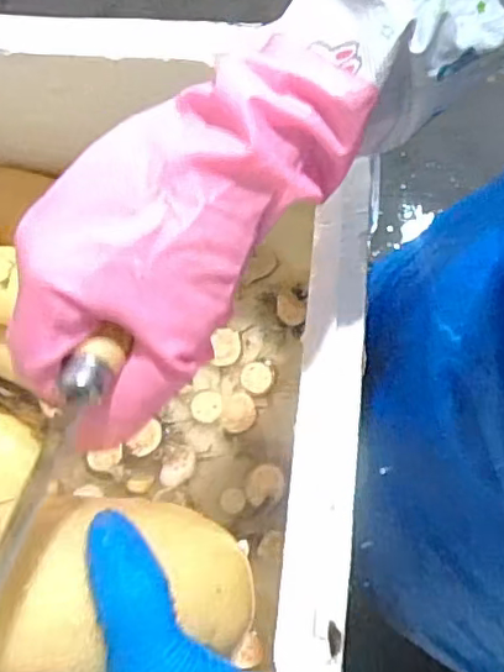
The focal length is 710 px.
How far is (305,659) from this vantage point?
377 millimetres

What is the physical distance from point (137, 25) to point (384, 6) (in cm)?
24.7

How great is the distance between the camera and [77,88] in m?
0.487

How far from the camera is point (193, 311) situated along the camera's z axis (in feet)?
0.897

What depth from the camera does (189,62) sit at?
436 millimetres

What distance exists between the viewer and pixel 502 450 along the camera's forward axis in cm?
32.5

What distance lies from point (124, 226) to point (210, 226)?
31 mm

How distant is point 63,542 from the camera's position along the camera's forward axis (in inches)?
10.55

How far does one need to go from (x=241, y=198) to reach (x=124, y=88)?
256 millimetres

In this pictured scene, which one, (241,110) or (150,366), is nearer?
(241,110)

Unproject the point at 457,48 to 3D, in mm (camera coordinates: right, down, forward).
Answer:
(83, -117, 265)

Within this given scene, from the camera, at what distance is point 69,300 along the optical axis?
0.855ft

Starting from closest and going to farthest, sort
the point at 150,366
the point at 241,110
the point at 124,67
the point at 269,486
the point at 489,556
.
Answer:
the point at 241,110 → the point at 150,366 → the point at 489,556 → the point at 124,67 → the point at 269,486

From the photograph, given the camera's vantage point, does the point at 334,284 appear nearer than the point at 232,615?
No

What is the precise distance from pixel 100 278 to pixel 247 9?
1957 mm

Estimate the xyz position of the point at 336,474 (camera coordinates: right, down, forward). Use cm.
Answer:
(4.6, 7.0, 38.9)

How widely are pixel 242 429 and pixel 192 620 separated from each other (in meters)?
0.357

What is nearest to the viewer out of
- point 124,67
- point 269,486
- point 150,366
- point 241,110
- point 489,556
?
point 241,110

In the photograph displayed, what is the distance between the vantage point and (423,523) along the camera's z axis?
43.5 centimetres

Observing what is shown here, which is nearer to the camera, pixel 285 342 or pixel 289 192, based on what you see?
pixel 289 192

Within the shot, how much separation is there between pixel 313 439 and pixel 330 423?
0.040 ft

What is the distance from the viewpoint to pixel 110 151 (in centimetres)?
28.6

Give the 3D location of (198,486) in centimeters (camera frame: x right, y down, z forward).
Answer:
(-4.2, 12.0, 64.0)
